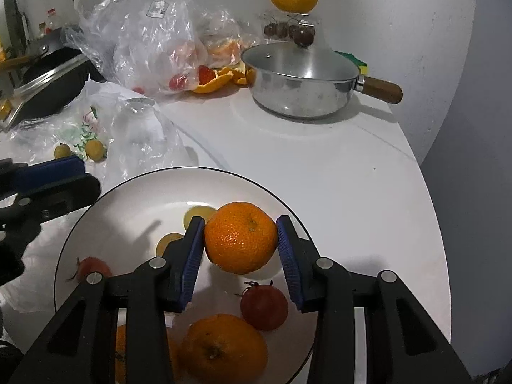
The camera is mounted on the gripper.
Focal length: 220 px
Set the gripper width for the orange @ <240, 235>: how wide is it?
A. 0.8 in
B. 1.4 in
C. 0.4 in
B
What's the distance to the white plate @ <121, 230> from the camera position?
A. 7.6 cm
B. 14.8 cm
B
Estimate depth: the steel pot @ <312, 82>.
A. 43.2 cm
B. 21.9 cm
B
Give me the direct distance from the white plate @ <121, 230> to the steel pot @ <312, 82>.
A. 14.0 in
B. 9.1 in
B
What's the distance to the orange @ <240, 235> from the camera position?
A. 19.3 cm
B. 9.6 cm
B
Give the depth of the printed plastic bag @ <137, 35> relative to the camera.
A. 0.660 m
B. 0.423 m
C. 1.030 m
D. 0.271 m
D
